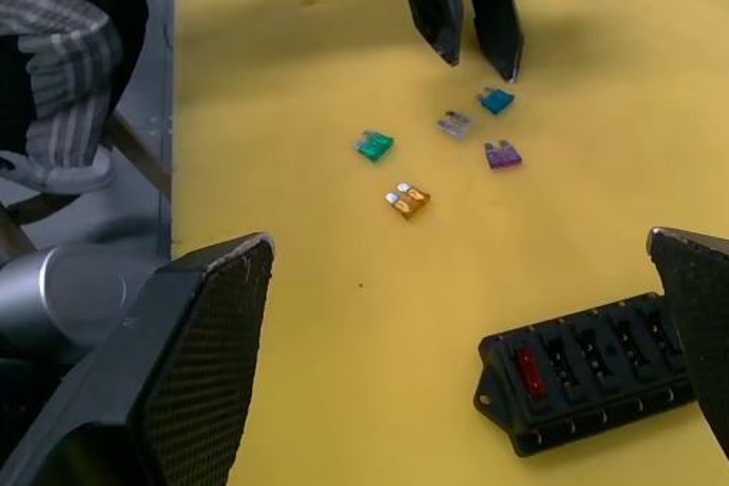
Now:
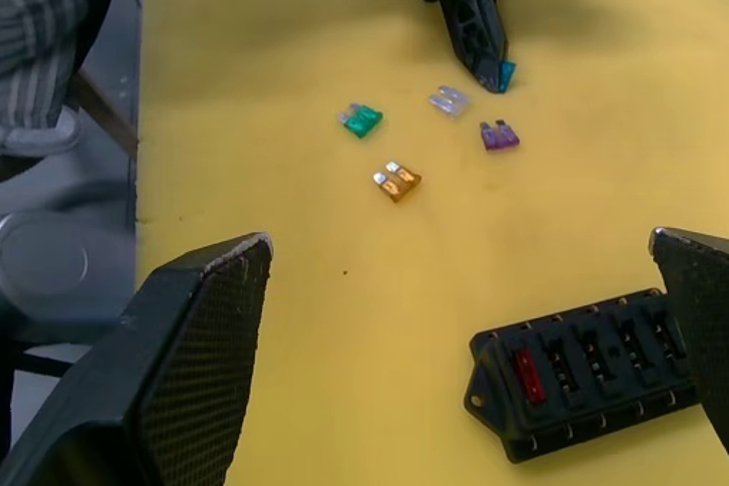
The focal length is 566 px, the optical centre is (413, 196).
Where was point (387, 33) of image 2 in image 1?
[396, 65]
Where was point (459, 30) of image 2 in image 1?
moved
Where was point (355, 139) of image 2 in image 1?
[369, 163]
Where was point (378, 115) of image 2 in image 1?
[390, 140]
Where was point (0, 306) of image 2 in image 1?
[46, 330]
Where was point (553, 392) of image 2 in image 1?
[554, 387]
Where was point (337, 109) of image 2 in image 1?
[351, 136]
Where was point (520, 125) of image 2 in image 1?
[523, 145]
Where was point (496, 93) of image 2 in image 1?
[500, 116]
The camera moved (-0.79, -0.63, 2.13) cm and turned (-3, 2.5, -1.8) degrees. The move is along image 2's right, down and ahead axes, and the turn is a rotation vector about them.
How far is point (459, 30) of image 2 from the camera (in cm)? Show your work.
In image 1: it moved, so can't triangulate
Estimated depth ≈ 32.3 cm
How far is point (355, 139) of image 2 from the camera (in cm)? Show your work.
In image 1: (369, 163)
Lens distortion: small
With the camera's turn undone = (369, 163) rotated by (3, -2.5, 1.8) degrees = (345, 131)
Disparity in x = 345 - 355 = -10 px
Pixels from centre = 345 - 413 = -68 px
Depth = (focal length * move right - pixels from centre * move ahead) / disparity = (566 * (-0.79) - (-68) * 2.13) / (-10) = (-447.14 - (-144.84)) / (-10) = -302.3 / (-10) = 30.2 cm
